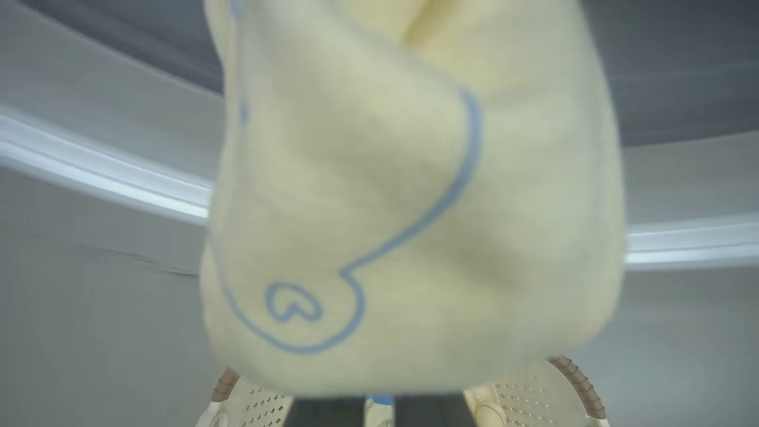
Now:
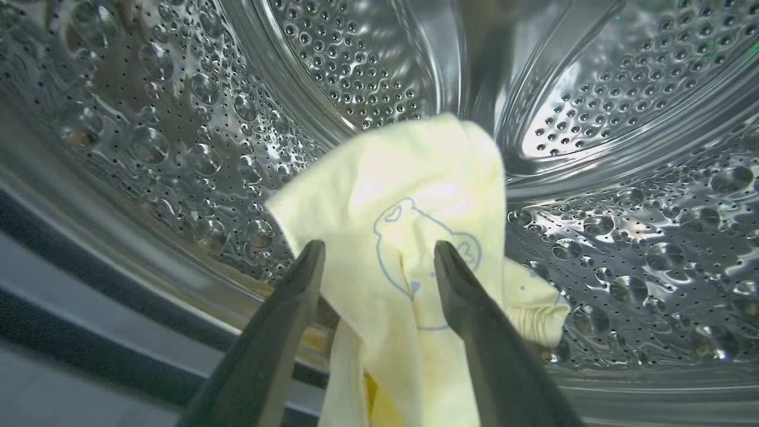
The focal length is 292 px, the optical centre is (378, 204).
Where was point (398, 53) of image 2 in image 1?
out of view
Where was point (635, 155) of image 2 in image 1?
out of view
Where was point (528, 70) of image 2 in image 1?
out of view
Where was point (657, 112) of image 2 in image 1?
out of view
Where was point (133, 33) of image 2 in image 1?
out of view
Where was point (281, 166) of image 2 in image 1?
out of view
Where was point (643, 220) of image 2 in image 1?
out of view
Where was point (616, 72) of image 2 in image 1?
out of view
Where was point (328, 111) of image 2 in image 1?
out of view
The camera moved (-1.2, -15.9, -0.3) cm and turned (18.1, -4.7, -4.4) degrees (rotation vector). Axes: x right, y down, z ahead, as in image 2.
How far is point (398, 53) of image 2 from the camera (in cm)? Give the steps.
Same point in image 1: out of view, so can't triangulate
Depth by eye ≈ 29.4 cm
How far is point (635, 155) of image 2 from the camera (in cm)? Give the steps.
Same point in image 1: out of view, so can't triangulate
Depth by eye ≈ 30.6 cm
